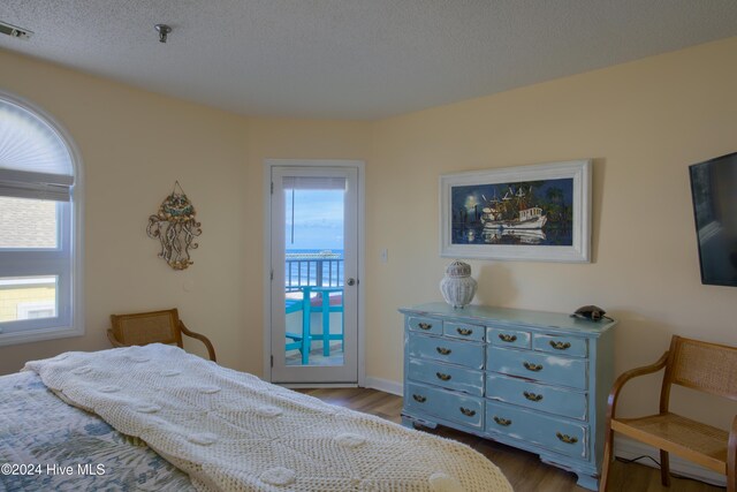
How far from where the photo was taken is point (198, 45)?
2.48 m

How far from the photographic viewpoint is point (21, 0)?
2.03 metres

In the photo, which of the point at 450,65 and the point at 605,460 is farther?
the point at 450,65

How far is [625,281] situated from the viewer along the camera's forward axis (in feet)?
8.86

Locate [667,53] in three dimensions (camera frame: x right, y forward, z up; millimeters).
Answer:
(1720, 2553, 1107)

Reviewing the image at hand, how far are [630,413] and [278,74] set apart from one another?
3.06 meters

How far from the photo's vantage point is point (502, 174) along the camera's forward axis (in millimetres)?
3162

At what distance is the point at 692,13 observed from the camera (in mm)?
2107

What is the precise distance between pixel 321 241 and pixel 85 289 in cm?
181

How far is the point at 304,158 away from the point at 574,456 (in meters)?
2.96

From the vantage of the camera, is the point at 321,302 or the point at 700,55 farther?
the point at 321,302

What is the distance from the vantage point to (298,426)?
1422 mm

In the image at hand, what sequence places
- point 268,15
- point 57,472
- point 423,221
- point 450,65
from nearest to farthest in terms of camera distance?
point 57,472 < point 268,15 < point 450,65 < point 423,221

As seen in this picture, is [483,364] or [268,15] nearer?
[268,15]

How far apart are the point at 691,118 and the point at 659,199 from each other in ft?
1.55

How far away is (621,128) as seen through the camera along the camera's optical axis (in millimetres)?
2723

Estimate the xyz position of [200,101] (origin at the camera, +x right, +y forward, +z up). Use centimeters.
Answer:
(-133, 352, 114)

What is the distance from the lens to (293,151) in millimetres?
3914

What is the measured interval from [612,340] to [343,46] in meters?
2.31

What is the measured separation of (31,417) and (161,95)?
8.37ft

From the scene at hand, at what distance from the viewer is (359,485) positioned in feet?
3.63

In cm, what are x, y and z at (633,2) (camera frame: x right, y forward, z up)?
(121, 202, 111)

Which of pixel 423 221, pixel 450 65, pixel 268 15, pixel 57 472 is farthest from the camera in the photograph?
pixel 423 221
